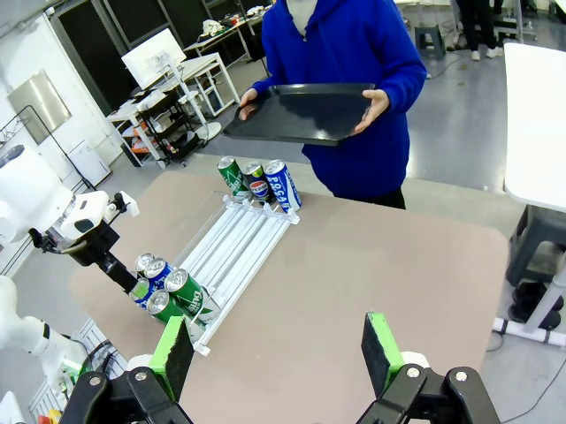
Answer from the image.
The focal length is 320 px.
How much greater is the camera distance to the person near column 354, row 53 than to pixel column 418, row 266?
8.7 centimeters
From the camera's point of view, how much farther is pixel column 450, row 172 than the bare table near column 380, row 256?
129.7 centimeters
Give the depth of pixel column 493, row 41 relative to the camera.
263.6 centimeters
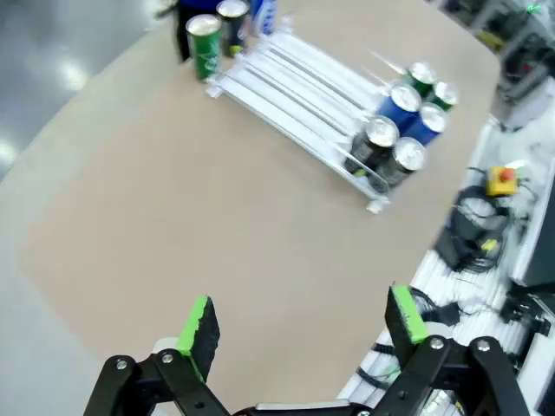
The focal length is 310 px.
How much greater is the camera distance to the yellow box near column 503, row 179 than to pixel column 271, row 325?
20.7 centimeters
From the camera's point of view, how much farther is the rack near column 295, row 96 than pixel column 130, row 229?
8.7 centimeters
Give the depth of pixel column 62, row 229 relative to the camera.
45.7 centimeters
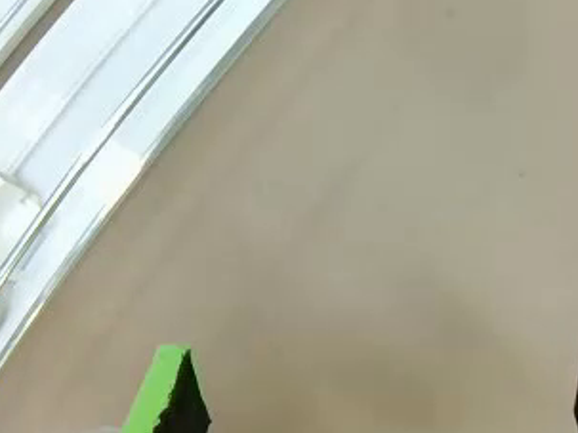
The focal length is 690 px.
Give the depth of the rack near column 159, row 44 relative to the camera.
25.8 centimeters
